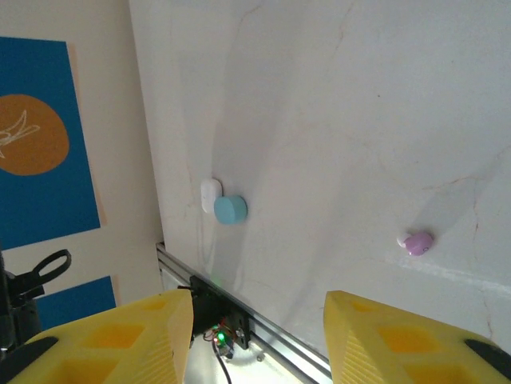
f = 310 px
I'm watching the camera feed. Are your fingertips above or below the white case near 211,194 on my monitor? below
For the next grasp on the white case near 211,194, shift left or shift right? left
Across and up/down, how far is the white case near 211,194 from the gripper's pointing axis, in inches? left by 2.8in; down by 6.0in
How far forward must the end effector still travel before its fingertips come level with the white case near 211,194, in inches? 14.5in
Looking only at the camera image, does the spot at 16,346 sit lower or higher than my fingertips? lower
